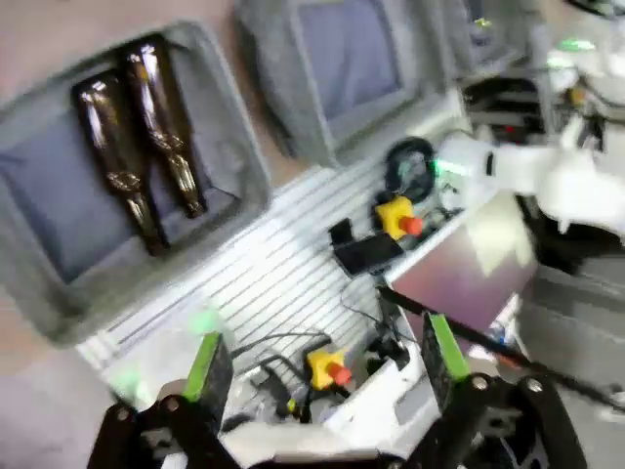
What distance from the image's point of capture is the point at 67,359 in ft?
3.55

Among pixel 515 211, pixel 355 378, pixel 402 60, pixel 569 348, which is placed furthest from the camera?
pixel 569 348

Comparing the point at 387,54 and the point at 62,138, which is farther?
the point at 387,54

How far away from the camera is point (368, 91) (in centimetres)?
49.8

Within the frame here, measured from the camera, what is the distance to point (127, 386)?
0.53 meters

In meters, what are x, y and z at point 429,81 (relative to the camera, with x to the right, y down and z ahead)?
(0.191, -0.260, 0.522)

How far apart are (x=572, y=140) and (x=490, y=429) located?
2.22m

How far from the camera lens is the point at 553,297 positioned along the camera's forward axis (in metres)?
2.86

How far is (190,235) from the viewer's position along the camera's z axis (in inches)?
14.76

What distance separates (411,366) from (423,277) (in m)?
0.24

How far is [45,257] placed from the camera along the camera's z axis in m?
0.30

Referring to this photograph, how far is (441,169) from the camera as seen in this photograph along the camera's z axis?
33.07 inches

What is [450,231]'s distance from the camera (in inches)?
35.11

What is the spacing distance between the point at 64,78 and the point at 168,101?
0.375 ft

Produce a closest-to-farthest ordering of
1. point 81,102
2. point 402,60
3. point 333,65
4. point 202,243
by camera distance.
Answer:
1. point 81,102
2. point 202,243
3. point 333,65
4. point 402,60

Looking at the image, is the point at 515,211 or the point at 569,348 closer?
the point at 515,211

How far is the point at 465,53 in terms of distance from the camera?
20.59 inches

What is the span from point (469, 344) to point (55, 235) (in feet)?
3.31

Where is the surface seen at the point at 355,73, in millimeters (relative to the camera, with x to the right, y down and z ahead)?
(63, -243, 476)

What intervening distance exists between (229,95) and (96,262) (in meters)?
0.23

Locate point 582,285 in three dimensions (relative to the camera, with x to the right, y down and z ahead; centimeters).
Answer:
(268.0, 45.6, 277.5)

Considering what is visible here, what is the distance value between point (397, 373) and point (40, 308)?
785 mm

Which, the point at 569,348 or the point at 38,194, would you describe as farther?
the point at 569,348
